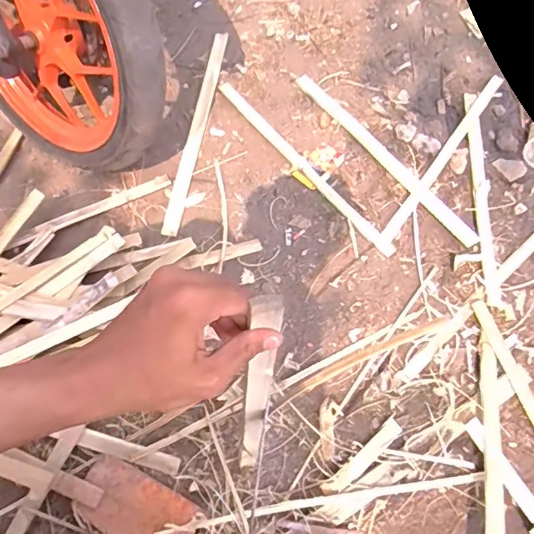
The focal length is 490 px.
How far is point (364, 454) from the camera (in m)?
0.741
